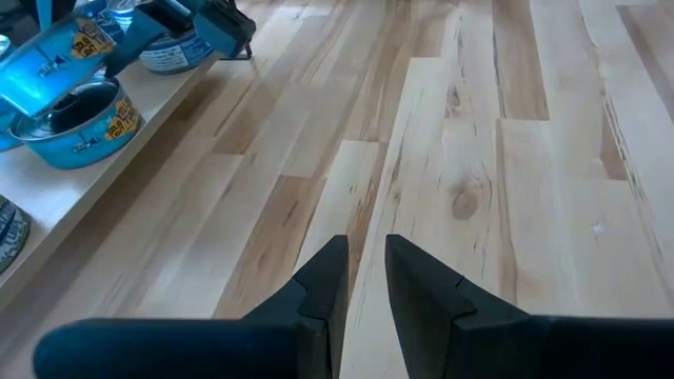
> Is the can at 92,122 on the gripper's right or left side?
Left, that's it.
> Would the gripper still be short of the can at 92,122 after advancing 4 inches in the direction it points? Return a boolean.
True
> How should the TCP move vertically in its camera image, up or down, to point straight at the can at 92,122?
Direction: up.
